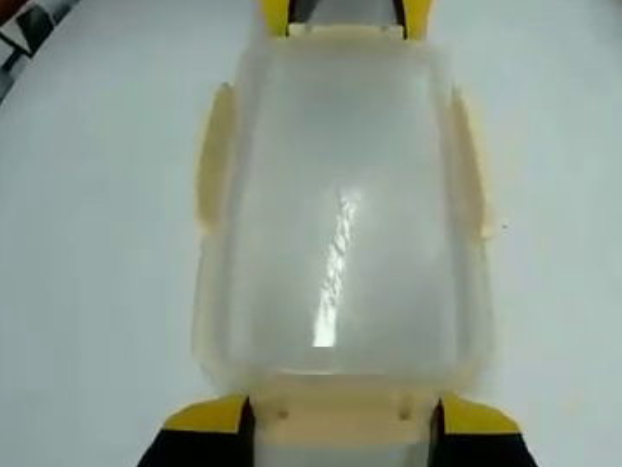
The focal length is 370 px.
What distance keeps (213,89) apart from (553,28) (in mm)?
247

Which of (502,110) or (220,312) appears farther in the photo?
(502,110)

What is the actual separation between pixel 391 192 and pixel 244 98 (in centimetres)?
8.9

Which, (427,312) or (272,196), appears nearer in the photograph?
(427,312)

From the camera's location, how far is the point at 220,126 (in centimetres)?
16.4

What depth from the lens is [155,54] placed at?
198mm

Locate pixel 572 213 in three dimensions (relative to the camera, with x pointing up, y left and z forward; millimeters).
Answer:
(9, -127, 146)

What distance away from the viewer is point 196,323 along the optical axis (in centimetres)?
13.8

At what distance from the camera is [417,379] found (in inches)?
4.82

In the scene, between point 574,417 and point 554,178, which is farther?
point 554,178

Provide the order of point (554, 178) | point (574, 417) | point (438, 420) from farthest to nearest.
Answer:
point (554, 178) → point (574, 417) → point (438, 420)

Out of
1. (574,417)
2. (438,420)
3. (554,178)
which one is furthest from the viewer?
(554,178)

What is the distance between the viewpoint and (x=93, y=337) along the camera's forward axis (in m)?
0.136

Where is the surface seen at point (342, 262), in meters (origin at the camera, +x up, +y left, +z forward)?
(-0.011, -0.012, 0.143)

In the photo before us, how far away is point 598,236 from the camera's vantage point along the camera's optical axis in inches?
5.53

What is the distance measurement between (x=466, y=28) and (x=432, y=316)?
185 mm

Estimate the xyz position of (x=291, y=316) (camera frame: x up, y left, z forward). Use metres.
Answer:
(-0.031, 0.007, 0.136)

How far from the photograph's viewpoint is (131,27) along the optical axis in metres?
0.214

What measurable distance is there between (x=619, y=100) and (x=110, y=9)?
39.7 cm

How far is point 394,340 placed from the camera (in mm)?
130

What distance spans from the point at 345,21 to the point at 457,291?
0.170 m

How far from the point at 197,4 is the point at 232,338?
0.226 meters

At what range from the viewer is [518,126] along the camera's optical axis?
0.541ft
